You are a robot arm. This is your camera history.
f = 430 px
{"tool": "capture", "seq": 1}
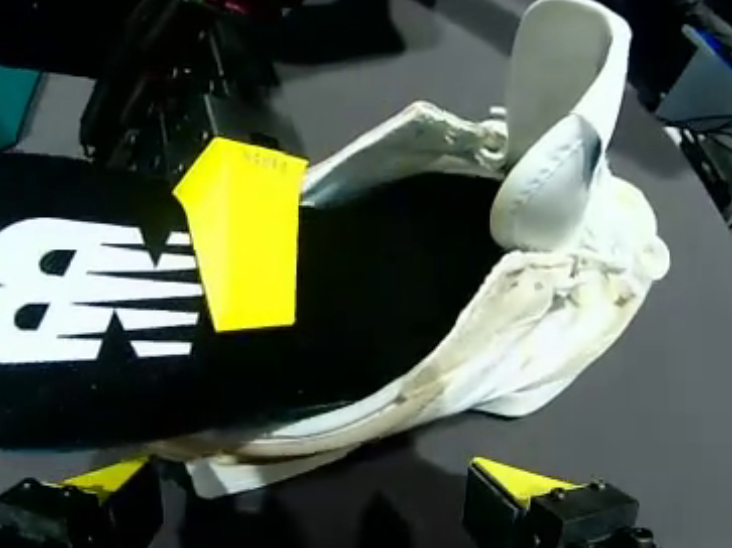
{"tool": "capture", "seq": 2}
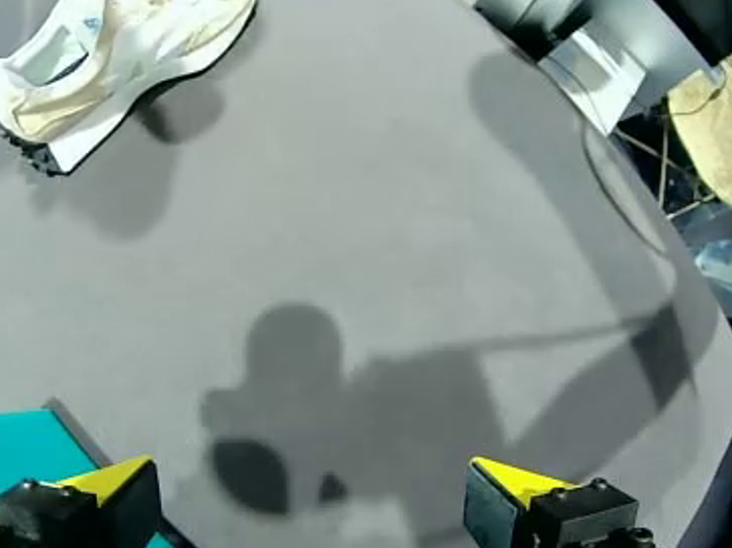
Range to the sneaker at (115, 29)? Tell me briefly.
It's roughly 245 millimeters from the lens.
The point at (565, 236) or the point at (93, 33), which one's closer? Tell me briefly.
The point at (93, 33).
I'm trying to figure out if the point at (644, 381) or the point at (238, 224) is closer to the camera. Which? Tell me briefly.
The point at (238, 224) is closest.
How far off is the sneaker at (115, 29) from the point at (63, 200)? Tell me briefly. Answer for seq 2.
Just about 151 millimeters.
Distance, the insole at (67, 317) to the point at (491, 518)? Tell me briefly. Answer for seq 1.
~98 millimeters
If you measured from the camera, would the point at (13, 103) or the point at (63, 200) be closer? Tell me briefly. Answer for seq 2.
The point at (13, 103), I think.
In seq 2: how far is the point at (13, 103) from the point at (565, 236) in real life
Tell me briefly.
My estimate is 496 millimeters.
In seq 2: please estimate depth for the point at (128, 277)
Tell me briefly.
Estimated at 295 millimeters.
